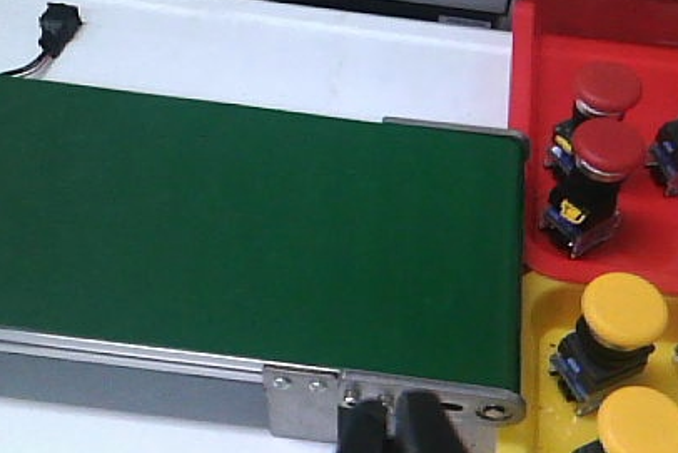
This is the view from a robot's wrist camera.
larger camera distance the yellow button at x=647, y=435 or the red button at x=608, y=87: the red button
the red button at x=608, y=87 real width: 4 cm
